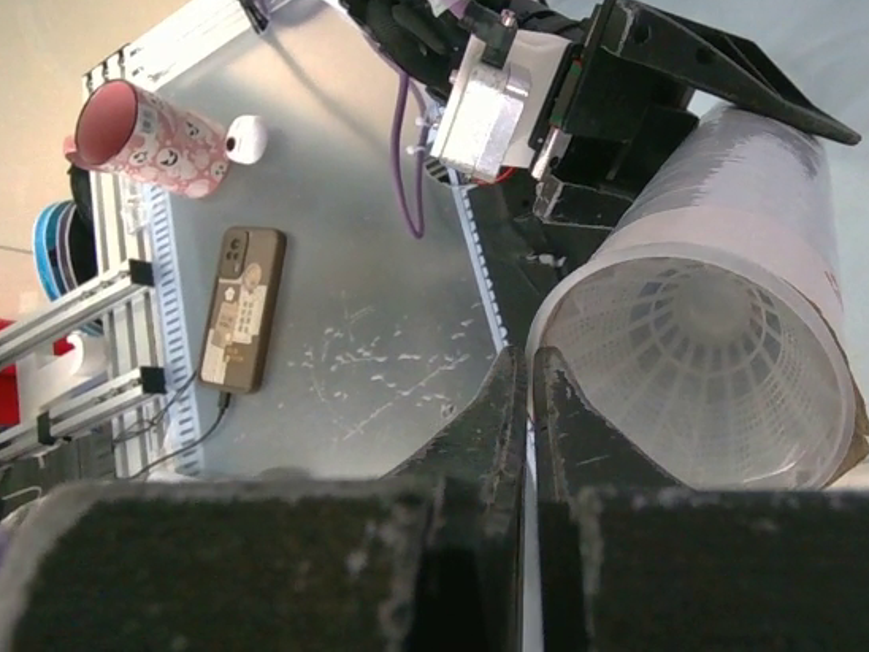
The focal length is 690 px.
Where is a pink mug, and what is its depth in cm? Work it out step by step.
Position in the image: (149, 140)
Edge pixels: (143, 183), (166, 102)
Size in pixels = √((166 − 143)² + (183 − 102)²) = 84 px
True size ≈ 8.3 cm
Distance from the camera = focal length × true size ÷ size in pixels = 690 × 8.3 ÷ 84 = 68.2 cm
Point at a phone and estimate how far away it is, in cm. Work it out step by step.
Position in the image: (241, 306)
Edge pixels: (228, 390), (256, 229)
Size in pixels = √((256 − 228)² + (390 − 229)²) = 163 px
True size ≈ 16.0 cm
Distance from the camera = focal length × true size ÷ size in pixels = 690 × 16.0 ÷ 163 = 67.7 cm
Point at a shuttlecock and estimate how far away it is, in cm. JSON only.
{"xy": [704, 351], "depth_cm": 18.4}
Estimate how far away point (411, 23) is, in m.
0.327
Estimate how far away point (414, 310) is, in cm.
60.5
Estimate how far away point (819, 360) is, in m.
0.148
